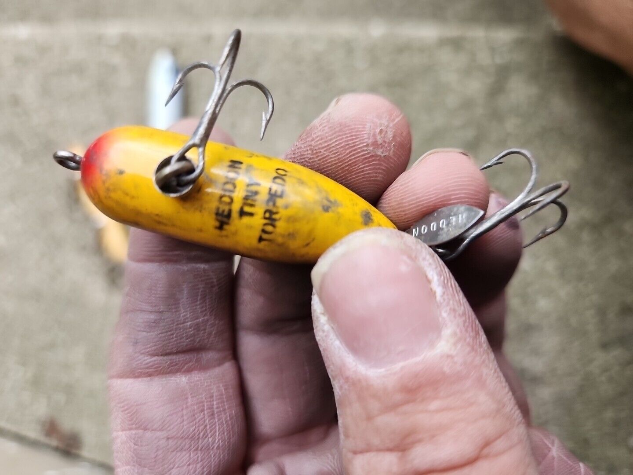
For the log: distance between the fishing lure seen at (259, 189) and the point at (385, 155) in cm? About 3.6cm
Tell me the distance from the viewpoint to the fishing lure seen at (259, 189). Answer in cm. About 10.6cm
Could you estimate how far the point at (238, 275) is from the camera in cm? About 14.4cm
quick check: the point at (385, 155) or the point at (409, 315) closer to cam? The point at (409, 315)
